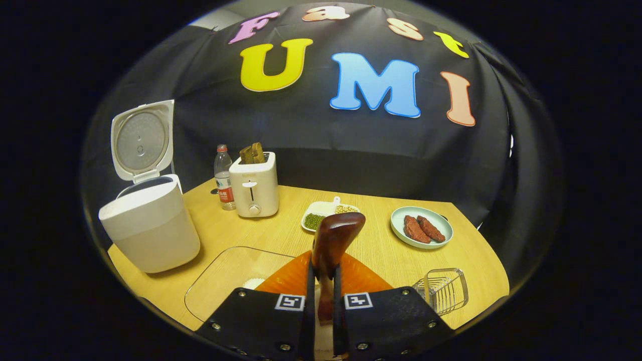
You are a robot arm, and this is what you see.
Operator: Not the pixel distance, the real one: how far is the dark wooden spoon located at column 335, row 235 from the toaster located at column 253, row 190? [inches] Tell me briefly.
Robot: approx 14.3 inches
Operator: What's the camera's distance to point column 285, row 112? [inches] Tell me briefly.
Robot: It's roughly 22.5 inches from the lens.
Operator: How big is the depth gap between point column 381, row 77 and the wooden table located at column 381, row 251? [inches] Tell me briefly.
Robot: Point column 381, row 77 is farther by 5.3 inches.
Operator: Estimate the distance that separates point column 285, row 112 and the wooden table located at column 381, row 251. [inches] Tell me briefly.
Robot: My estimate is 24.6 inches.
